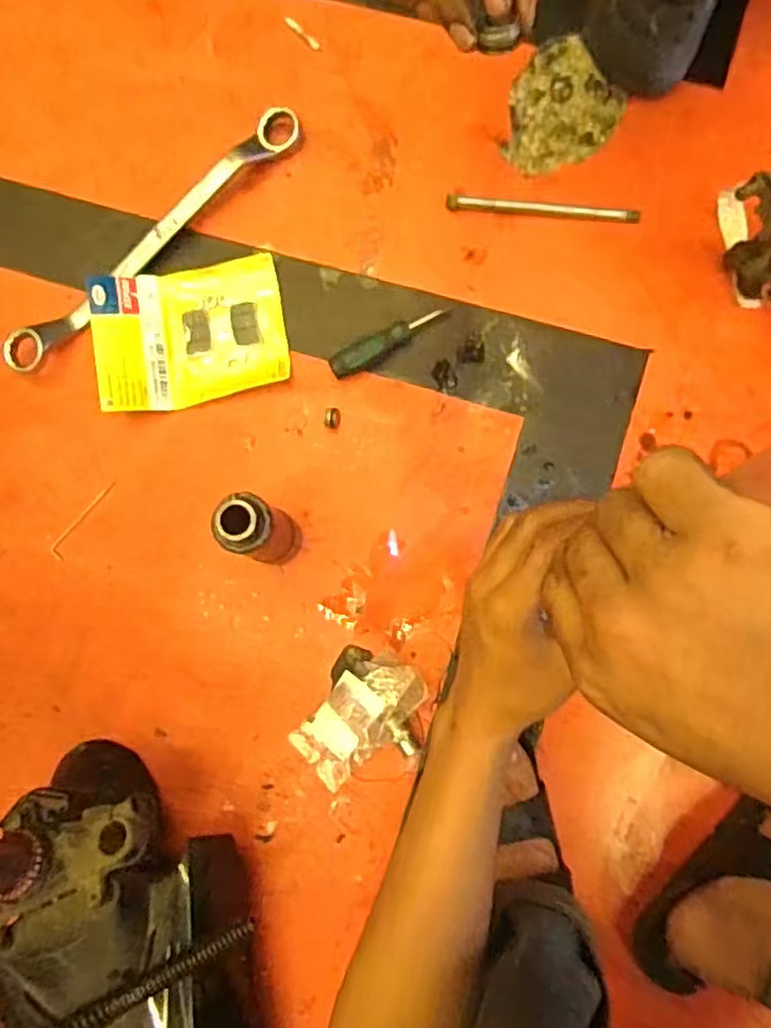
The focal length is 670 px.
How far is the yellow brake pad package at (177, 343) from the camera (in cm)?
70.3
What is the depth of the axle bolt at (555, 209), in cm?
69.9
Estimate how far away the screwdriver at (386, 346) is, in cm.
68.5
